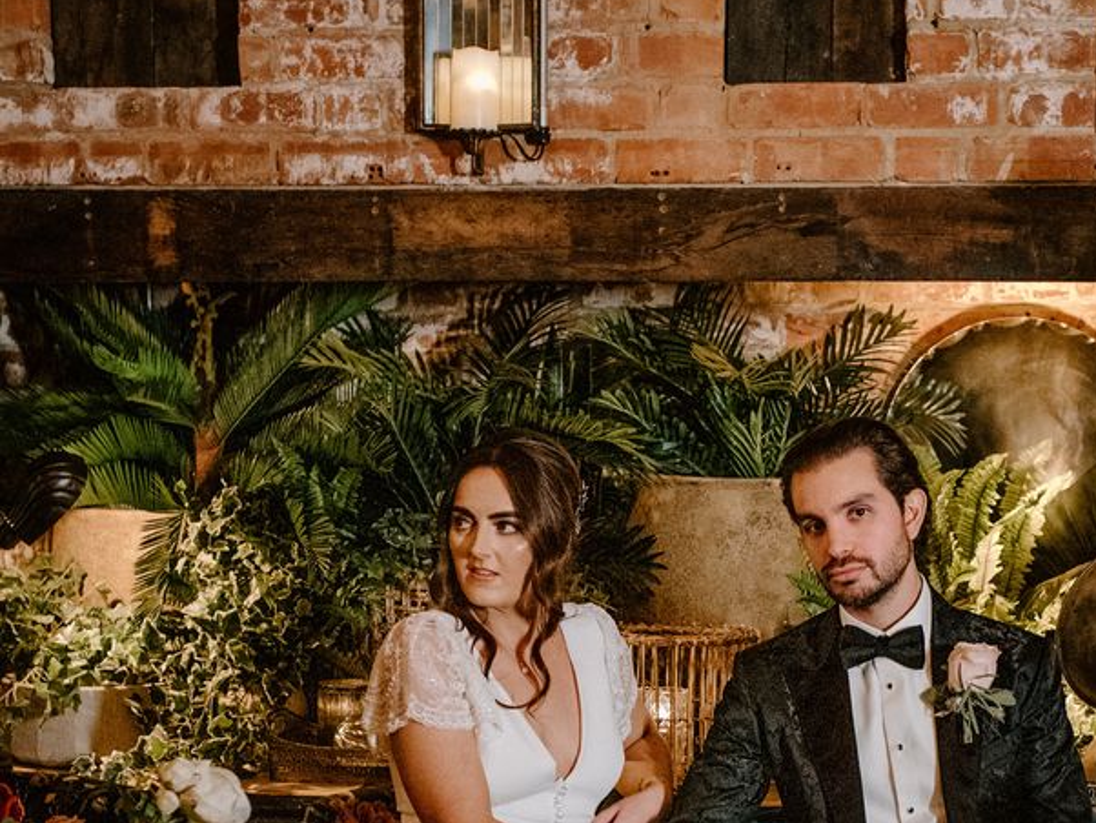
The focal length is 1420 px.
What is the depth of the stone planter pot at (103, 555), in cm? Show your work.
Endpoints: (48, 554), (158, 515)
True size ≈ 32.4 cm
Apparent size = √((158 − 48)² + (554 − 515)²) = 117 px
Depth = focal length × true size ÷ apparent size = 1420 × 32.4 ÷ 117 = 393.2 cm
